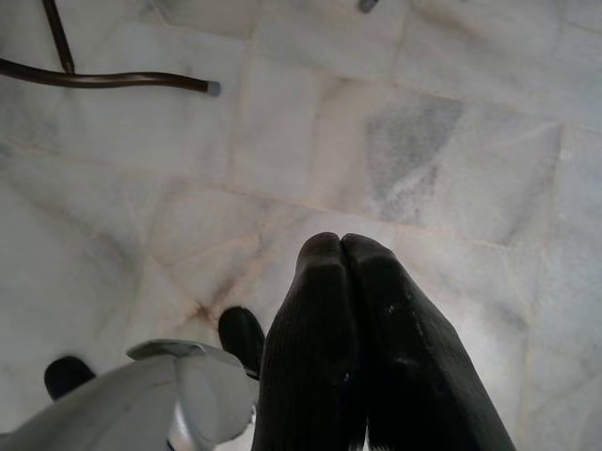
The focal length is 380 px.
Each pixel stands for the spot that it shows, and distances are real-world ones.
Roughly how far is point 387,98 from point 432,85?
9.0 cm

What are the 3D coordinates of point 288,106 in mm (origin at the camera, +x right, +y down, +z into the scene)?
(-26, -215, 710)

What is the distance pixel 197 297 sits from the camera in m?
0.661

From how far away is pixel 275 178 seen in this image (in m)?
0.690

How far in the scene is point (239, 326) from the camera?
634 mm

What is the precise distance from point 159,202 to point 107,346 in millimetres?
266

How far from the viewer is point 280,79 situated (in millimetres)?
719

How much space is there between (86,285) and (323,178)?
0.464 metres

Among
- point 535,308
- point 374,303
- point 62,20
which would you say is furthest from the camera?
point 62,20

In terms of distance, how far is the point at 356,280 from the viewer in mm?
71

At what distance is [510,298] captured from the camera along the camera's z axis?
659 mm

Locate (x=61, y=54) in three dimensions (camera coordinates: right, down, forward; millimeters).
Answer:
(-386, -266, 601)

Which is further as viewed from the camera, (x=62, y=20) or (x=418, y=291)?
(x=62, y=20)

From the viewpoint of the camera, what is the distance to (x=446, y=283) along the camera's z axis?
0.663 metres

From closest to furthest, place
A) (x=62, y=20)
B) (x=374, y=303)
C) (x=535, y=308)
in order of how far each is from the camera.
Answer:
1. (x=374, y=303)
2. (x=535, y=308)
3. (x=62, y=20)

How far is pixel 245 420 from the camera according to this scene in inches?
14.79

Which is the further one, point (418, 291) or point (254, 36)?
point (254, 36)

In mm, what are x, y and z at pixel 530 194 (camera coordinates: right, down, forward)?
(413, -49, 682)

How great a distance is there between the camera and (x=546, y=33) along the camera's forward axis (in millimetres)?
745

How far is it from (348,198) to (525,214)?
12.57 inches

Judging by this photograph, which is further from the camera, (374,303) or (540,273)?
(540,273)

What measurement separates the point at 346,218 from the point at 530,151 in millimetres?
363

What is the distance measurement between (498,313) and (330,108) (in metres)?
0.473
